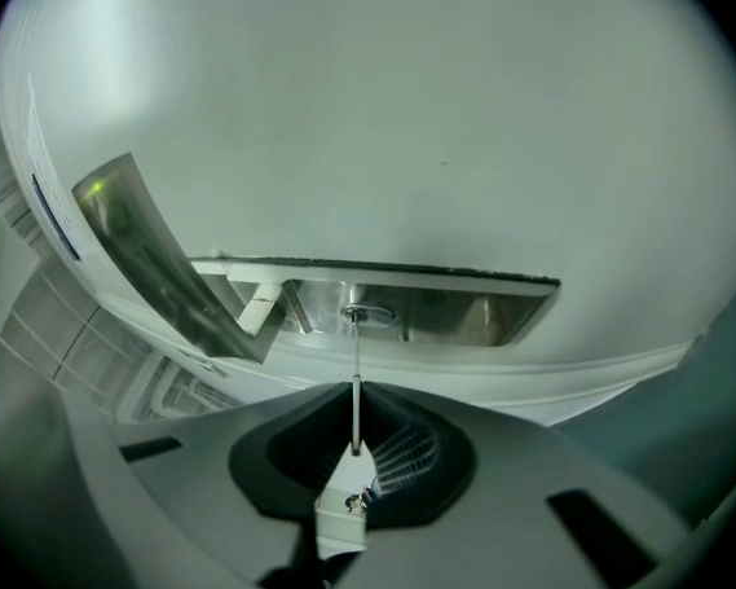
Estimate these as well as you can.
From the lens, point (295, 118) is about 6 cm away.
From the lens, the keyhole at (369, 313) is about 13 cm away.
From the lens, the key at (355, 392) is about 10 cm away.
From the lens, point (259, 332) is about 13 cm away.
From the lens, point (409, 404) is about 8 cm away.
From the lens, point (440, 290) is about 11 cm away.
